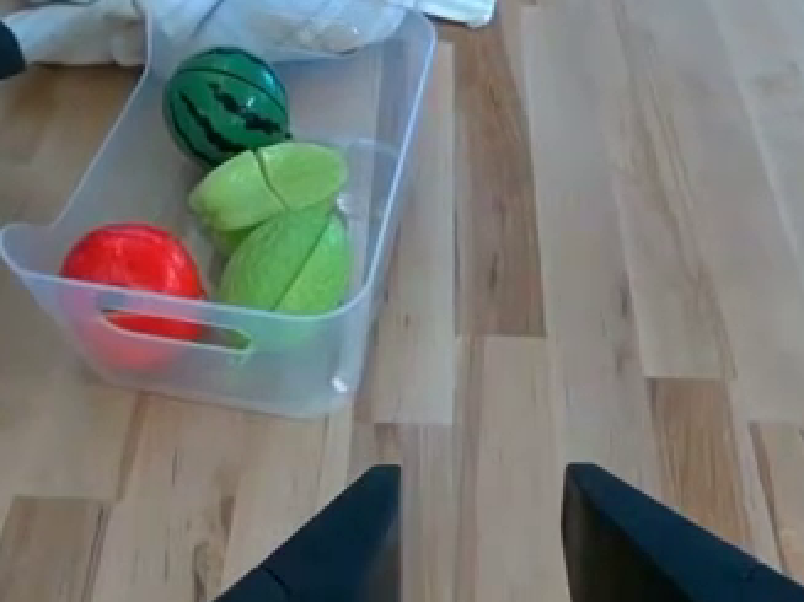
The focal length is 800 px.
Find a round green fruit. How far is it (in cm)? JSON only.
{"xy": [222, 99], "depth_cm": 37.9}
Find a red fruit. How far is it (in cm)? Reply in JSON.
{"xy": [131, 273], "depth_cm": 30.4}
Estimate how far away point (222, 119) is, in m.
0.378
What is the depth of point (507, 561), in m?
0.312
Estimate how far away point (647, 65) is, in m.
0.498
